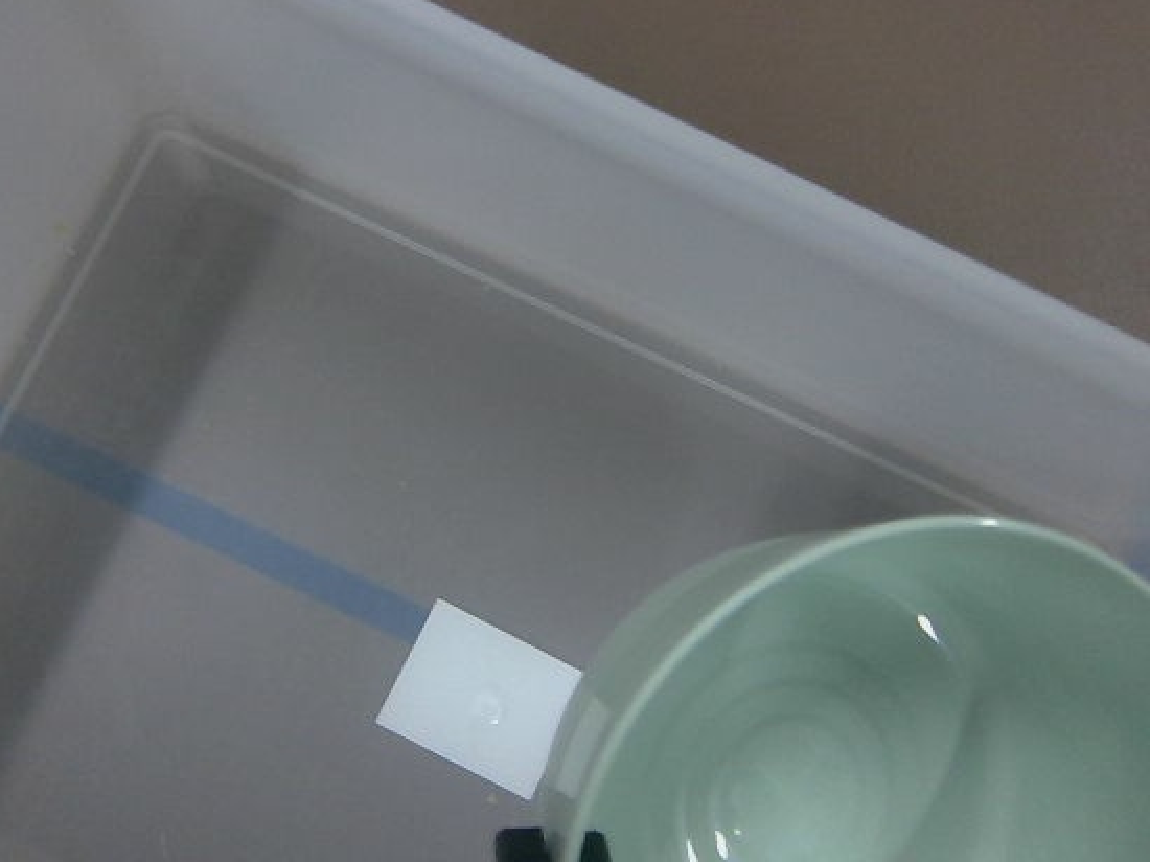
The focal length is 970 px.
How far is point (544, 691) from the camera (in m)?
0.256
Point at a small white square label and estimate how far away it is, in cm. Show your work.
Position in the image: (477, 695)
Opposite edges: (452, 762), (513, 638)
Size in pixels = √((513 − 452)² + (762 − 638)²) = 138 px
Real size ≈ 3.5 cm
Distance = focal length × real size ÷ size in pixels = 970 × 3.5 ÷ 138 = 24.6 cm
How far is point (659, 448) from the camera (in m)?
0.268
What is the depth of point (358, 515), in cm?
25.7
